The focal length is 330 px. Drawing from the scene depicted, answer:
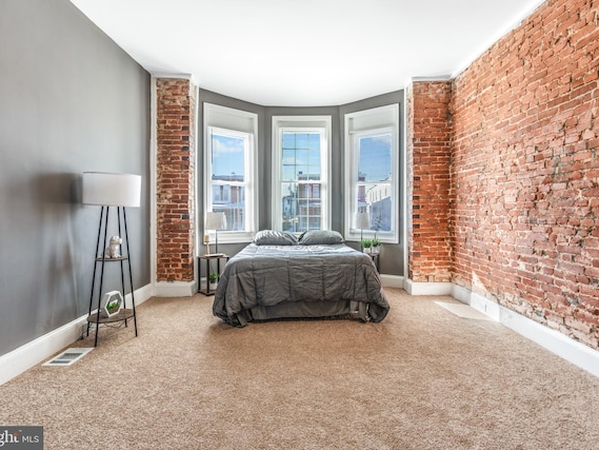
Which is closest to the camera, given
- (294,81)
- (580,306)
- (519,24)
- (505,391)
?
(505,391)

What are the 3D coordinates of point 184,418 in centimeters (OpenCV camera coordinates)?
(-63, 107, 186)

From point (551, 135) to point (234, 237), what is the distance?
4.30 meters

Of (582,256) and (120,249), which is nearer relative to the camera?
(582,256)

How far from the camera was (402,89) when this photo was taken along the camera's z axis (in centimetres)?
499

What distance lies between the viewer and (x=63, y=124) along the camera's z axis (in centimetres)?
295

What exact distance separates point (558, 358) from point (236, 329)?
2.78 meters

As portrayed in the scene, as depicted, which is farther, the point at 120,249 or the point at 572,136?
the point at 120,249

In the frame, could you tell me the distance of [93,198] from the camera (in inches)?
112

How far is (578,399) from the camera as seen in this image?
6.61 ft

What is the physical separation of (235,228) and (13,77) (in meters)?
3.47

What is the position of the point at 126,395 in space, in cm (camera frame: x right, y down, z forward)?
(-108, 107, 212)

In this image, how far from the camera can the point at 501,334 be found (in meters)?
3.12

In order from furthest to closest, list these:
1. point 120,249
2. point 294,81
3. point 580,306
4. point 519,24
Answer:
point 294,81, point 120,249, point 519,24, point 580,306

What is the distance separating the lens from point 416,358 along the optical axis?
2594 mm

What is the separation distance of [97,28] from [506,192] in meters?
4.49

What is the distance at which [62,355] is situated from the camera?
2741mm

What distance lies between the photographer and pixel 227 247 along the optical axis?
542cm

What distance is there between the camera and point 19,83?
2.47 meters

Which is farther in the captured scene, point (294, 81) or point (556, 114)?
point (294, 81)

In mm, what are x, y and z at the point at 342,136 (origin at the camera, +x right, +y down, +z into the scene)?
(743, -1515, 5694)

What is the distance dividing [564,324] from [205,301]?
380 centimetres

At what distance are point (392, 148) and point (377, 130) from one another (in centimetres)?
39
